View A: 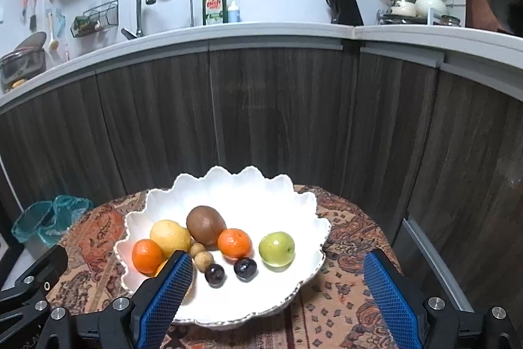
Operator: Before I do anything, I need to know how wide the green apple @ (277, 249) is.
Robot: 1.9 inches
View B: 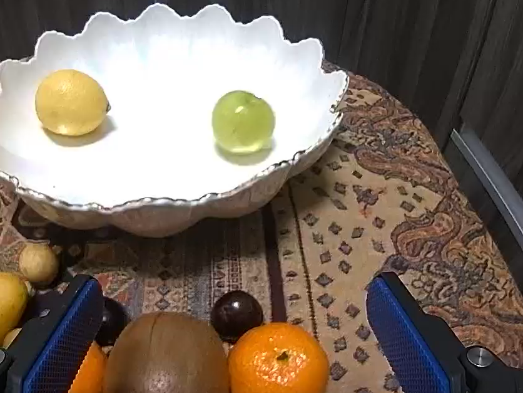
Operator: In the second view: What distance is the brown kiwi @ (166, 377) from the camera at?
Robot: 5.3 inches
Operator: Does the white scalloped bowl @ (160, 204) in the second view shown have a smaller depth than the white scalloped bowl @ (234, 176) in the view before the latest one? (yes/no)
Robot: yes
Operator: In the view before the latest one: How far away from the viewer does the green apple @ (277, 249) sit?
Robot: 12.1 inches
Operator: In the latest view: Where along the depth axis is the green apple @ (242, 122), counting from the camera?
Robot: 10.8 inches
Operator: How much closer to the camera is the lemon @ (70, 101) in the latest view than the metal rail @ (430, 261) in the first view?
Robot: 4.8 inches
